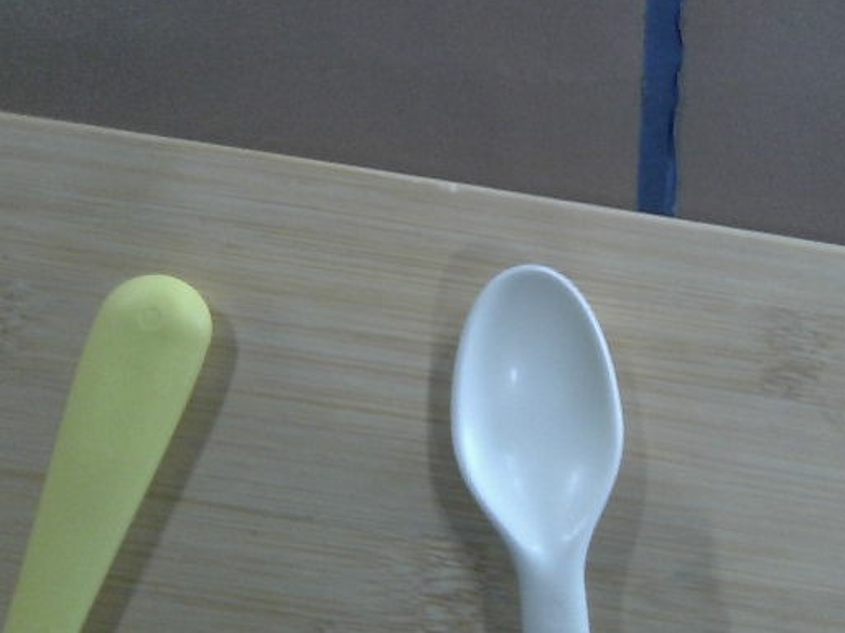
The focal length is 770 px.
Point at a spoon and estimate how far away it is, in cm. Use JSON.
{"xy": [536, 386], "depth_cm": 15.6}
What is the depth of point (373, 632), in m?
0.15
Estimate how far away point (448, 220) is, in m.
0.17
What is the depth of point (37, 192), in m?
0.16
